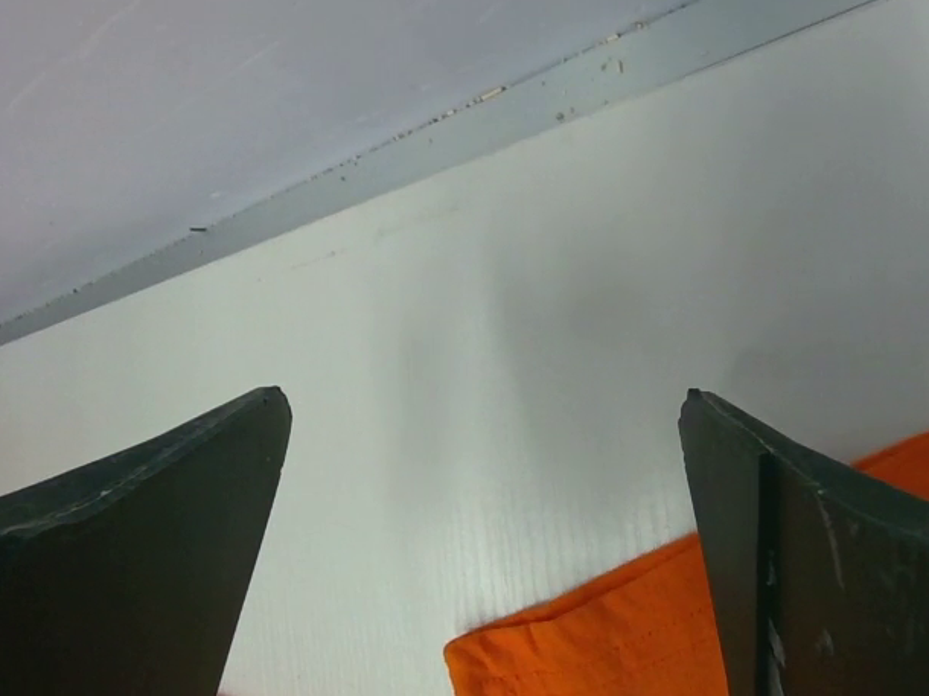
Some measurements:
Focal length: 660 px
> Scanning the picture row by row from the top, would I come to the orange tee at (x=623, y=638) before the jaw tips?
no
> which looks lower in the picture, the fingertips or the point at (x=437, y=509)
the point at (x=437, y=509)
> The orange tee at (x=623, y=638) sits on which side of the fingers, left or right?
right
